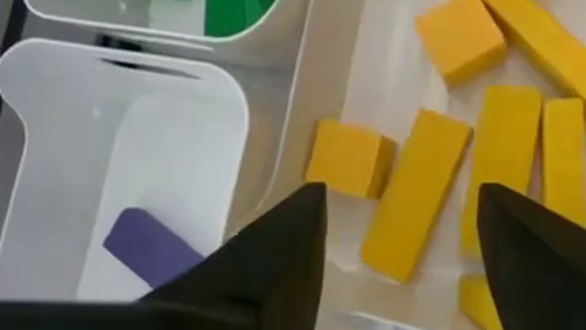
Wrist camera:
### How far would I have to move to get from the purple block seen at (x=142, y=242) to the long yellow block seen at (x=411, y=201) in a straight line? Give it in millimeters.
approx 146 millimeters

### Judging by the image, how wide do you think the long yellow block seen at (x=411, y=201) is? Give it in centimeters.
Approximately 2.5 centimeters.

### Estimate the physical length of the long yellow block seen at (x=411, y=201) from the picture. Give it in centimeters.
Around 7.5 centimeters, longest side.

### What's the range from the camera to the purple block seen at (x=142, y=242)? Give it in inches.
That's 10.5 inches.

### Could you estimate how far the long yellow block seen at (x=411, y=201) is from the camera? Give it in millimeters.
226 millimeters or so.

